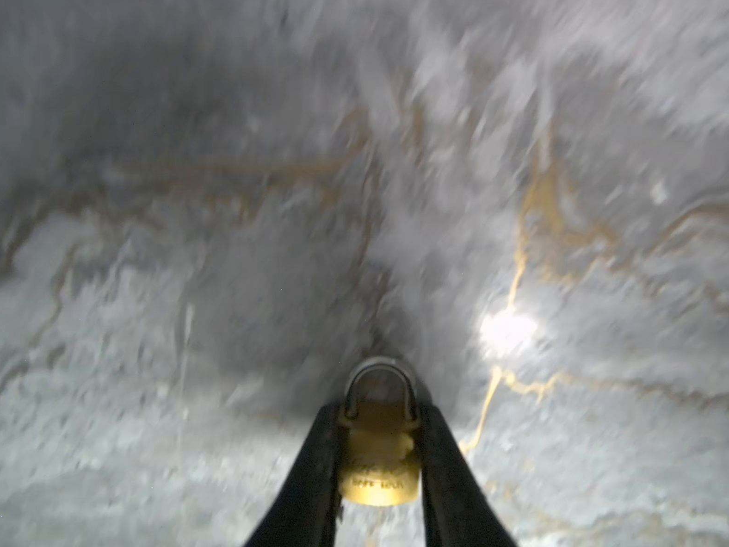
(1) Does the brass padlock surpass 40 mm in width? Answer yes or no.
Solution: no
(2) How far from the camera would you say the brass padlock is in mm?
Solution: 83 mm
